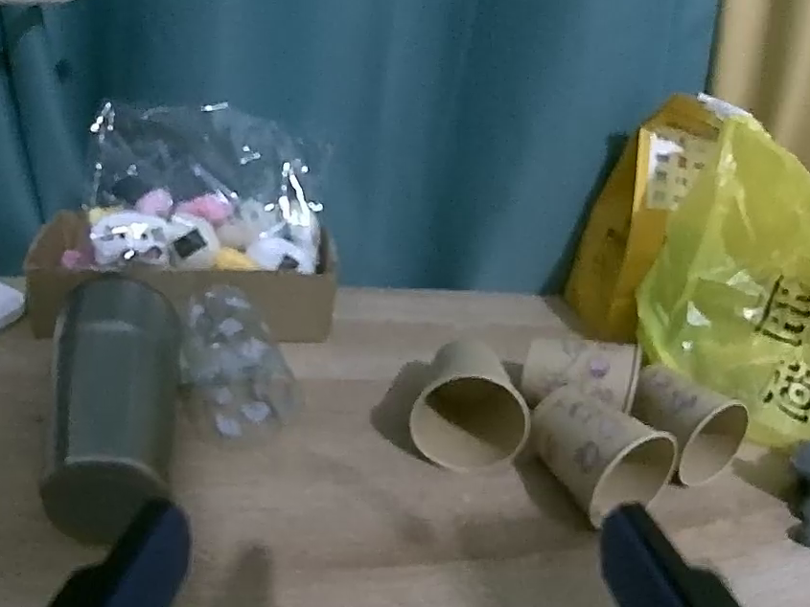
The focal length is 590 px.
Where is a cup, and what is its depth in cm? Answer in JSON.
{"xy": [609, 460], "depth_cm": 31.9}
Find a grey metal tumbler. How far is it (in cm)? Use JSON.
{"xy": [118, 330], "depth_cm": 31.6}
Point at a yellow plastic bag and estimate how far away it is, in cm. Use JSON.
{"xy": [805, 309], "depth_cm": 43.2}
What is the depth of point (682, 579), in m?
0.08
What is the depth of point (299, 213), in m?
0.50
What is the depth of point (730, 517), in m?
0.36
